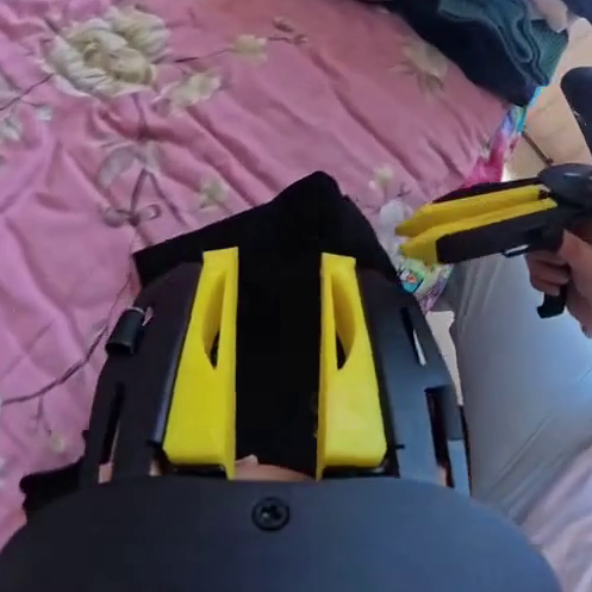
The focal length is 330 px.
Input: Which of the spot at pixel 541,499 and the spot at pixel 505,449 is the camera farther from?
Output: the spot at pixel 505,449
Input: How far off is the spot at pixel 88,328 from whoever took this picture, in meters? Roughly is fine.
Output: 0.26 m
Input: Could you estimate how far the spot at pixel 89,237 is from the camera, in meters? Roughly is fine.
Output: 0.27 m
Input: Checking: how far is the spot at pixel 153,36 from my camera right now, in meters? Roughly is fine.
Output: 0.32 m
